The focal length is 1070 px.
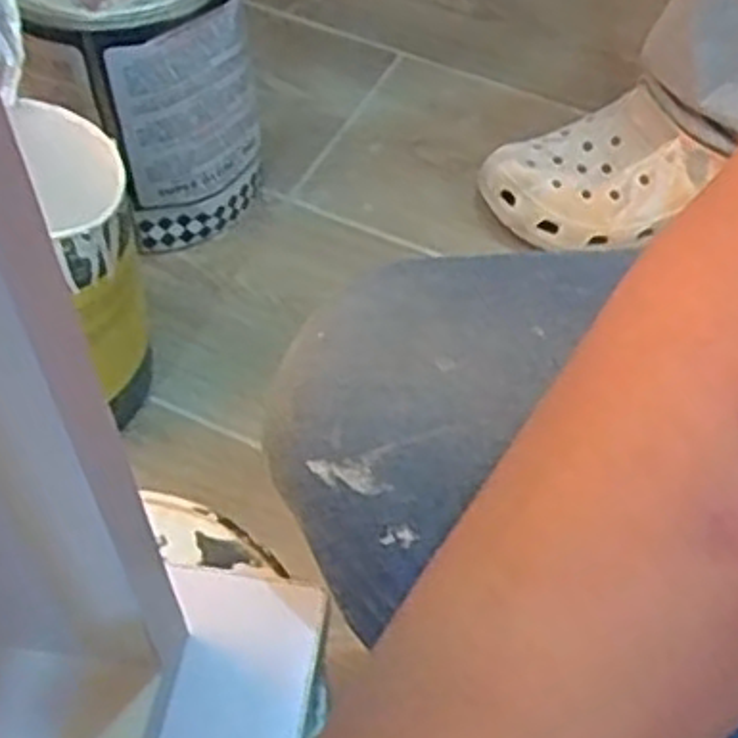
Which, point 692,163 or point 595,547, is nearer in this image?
point 595,547

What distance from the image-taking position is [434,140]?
2.831 ft

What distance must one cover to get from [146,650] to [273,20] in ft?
2.318

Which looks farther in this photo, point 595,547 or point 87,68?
point 87,68

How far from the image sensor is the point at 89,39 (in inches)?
24.97

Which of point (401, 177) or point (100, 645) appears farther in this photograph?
point (401, 177)

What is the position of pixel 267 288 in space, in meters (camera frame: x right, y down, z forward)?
(-0.072, -0.057, 0.762)

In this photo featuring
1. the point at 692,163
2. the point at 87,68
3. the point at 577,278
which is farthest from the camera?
the point at 692,163

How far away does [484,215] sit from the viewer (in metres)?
0.811

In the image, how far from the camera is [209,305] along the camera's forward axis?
2.508 ft

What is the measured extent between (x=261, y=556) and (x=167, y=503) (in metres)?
0.045

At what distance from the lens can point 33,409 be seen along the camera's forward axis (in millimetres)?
237

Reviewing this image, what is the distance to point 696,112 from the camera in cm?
74.9

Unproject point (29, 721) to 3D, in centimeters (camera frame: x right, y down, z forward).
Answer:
(-10.4, 10.8, 34.1)

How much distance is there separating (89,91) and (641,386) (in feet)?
1.678

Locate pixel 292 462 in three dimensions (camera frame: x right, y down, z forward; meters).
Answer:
(-0.025, 0.030, 0.351)

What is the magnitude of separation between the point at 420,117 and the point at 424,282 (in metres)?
0.563

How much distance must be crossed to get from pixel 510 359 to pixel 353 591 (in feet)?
0.316

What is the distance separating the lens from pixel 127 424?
702 mm

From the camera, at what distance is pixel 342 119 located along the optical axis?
872 mm

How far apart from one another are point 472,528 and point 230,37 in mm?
516

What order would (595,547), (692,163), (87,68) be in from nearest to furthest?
(595,547)
(87,68)
(692,163)

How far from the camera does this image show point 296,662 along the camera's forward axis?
37.9 centimetres
